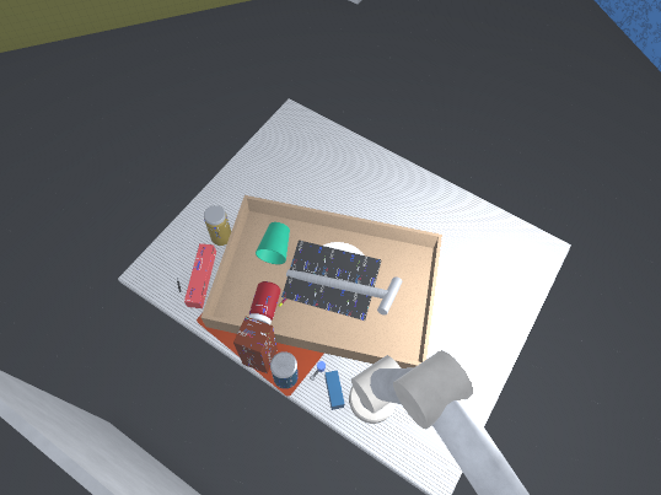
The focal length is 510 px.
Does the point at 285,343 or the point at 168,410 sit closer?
the point at 285,343

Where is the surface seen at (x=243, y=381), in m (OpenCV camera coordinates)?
(-0.344, 0.532, 2.019)

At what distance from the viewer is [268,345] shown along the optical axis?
4.068ft

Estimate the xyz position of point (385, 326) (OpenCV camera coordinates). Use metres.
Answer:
(0.153, 0.220, 1.425)

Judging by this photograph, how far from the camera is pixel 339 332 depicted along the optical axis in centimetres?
141.2

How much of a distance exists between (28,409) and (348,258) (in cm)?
81.3

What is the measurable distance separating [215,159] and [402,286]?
1.419 metres

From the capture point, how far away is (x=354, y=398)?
1297 mm

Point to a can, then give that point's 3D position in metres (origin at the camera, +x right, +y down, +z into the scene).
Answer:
(284, 370), at (-0.112, 0.299, 1.237)

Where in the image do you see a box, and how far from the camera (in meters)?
(256, 344), 1.189 meters

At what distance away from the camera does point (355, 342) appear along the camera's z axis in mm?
1400

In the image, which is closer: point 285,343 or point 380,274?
point 285,343

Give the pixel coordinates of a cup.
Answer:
(274, 242)

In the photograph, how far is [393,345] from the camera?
1399 millimetres

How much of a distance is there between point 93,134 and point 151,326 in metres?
1.115

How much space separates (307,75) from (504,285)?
1.815 m

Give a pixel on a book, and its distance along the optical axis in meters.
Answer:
(333,269), 1.398 meters

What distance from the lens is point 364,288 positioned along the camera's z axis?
133.1cm

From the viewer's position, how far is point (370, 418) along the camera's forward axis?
1276 mm

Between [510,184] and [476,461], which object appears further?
[510,184]

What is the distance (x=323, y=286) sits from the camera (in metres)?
1.396
